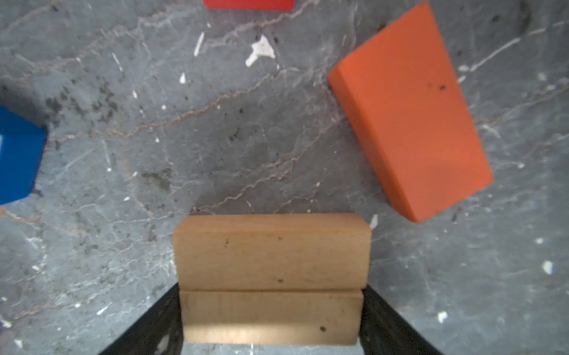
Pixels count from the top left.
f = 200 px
Prompt: The arm sets a ruler down so it separates the dark orange bar from the tan block at column 271, row 316. Which side of the ruler is the tan block at column 271, row 316 on in the image, left or right?
Response: Left

Prompt: If someone named the wrong side of the tan block at column 271, row 316 for the dark orange bar from the camera's view, which side would a correction say: right or left?
Response: Right

